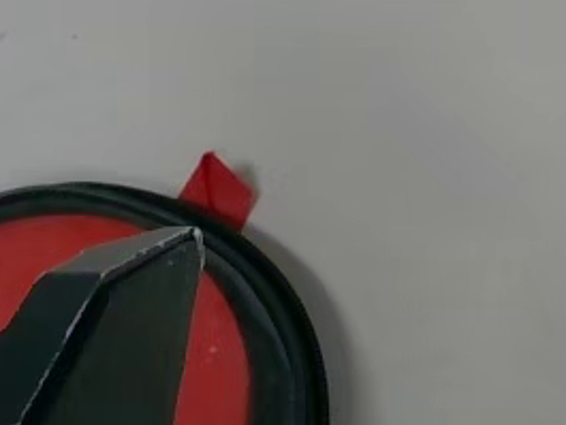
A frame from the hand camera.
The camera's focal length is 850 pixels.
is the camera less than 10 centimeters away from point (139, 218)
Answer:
No
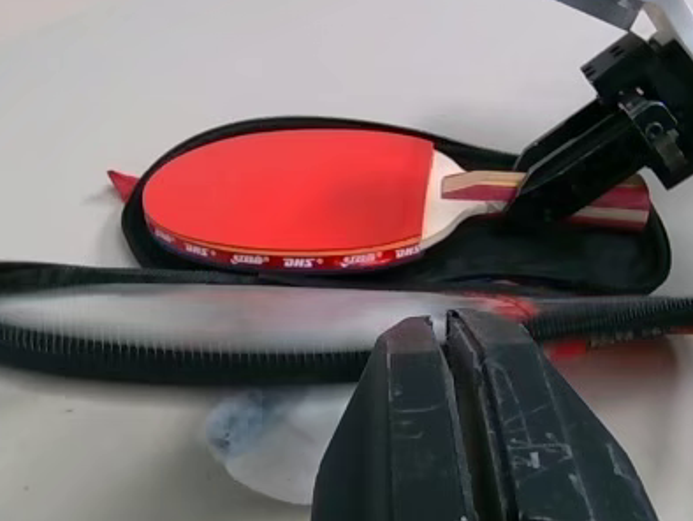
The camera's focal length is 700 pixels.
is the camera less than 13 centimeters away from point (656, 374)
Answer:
No
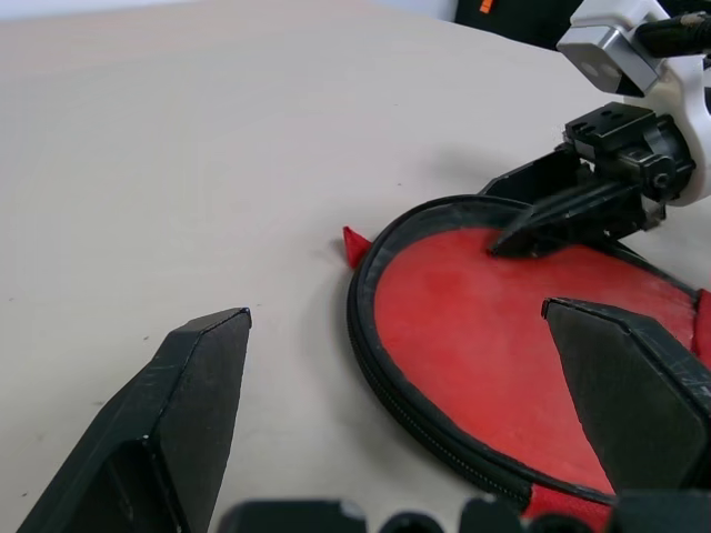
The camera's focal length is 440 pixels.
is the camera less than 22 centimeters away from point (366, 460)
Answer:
Yes
